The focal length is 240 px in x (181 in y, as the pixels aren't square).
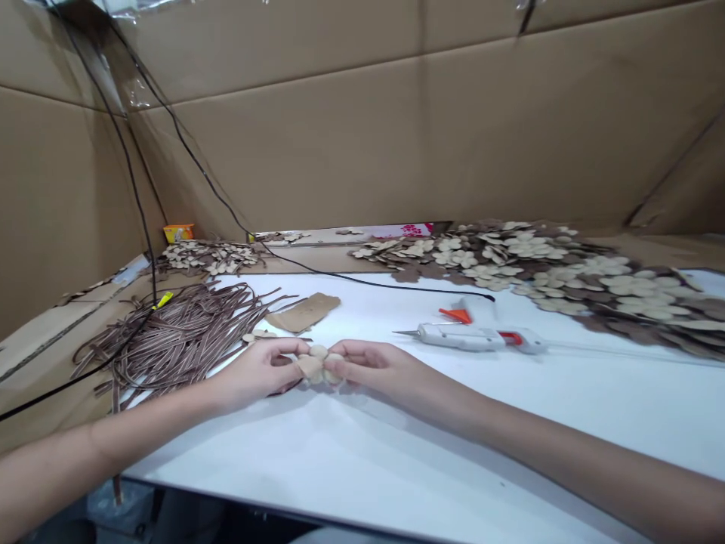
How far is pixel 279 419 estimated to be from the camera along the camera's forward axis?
0.724ft

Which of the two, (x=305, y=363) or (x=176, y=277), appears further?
(x=176, y=277)

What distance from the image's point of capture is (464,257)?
21.79 inches

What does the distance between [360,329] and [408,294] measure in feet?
0.447

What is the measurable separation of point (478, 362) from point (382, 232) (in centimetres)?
47.3

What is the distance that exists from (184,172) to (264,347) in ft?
1.760

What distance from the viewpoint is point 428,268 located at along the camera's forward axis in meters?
0.546

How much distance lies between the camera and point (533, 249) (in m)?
0.547

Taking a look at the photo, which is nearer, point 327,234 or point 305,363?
point 305,363

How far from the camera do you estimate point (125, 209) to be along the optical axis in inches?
14.50

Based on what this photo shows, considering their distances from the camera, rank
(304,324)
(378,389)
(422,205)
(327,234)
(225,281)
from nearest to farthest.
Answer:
(378,389)
(304,324)
(225,281)
(422,205)
(327,234)

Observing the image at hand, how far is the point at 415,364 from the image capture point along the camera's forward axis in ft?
0.806

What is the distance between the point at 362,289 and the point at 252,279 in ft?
0.695

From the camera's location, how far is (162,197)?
0.452 m

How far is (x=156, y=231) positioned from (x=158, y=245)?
0.159ft

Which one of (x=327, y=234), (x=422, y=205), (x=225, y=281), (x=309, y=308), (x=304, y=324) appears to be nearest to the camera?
(x=304, y=324)

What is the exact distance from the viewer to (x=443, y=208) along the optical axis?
25.79 inches

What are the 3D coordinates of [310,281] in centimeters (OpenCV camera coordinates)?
(-9.2, 2.5, 47.0)

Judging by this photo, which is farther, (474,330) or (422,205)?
(422,205)

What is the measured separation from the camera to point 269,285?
0.444 m

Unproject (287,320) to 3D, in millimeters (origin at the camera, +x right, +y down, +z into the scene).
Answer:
(-103, 98, 352)

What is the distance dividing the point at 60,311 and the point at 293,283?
19.20 inches

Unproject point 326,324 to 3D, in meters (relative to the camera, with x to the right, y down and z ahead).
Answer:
(-0.049, 0.101, 0.361)
